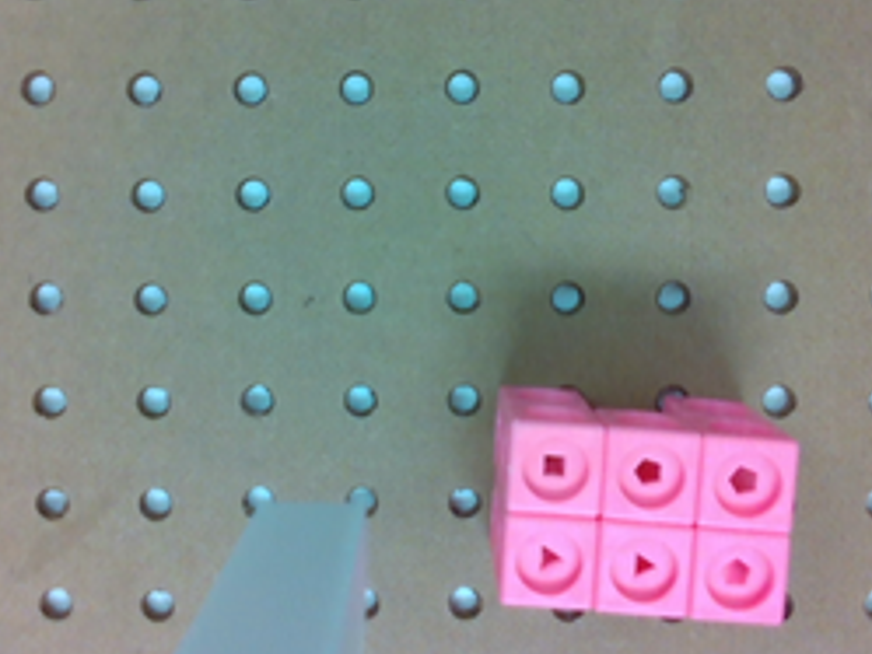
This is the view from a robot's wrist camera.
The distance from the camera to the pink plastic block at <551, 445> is 0.222 m.
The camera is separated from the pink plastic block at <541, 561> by 0.224 m.
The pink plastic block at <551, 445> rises 0.040 m from the tabletop.
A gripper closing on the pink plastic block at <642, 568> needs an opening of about 0.019 m.
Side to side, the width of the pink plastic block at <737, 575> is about 0.019 m.
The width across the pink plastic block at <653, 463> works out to 0.019 m.
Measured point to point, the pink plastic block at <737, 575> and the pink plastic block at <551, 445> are 0.048 m apart.
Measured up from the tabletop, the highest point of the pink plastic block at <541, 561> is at 0.040 m.
